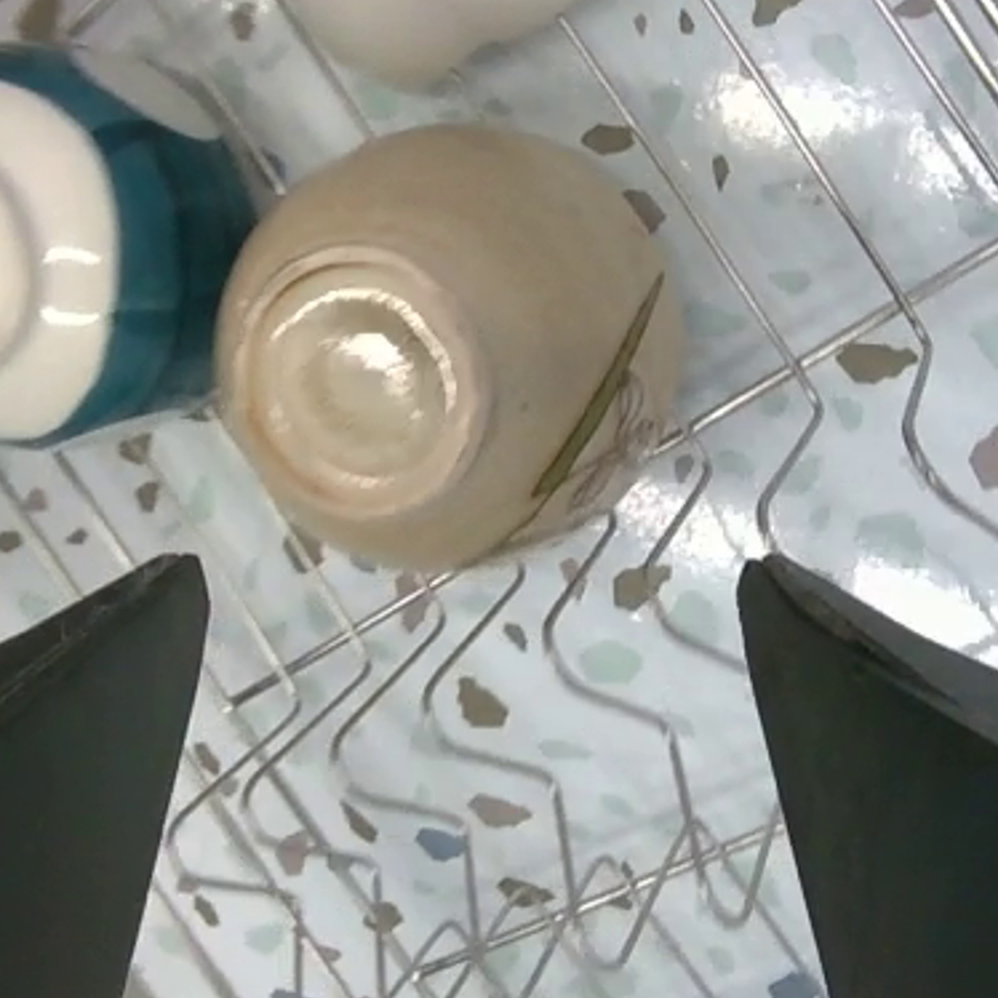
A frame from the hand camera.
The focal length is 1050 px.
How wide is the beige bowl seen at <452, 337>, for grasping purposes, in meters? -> Somewhere near 0.106 m.
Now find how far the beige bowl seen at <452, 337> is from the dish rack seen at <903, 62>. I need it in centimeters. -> Close to 14.0 cm.
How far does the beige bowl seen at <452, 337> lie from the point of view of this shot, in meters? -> It's roughly 0.214 m from the lens.
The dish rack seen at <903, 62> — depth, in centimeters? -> The camera is 25.9 cm from the dish rack seen at <903, 62>.
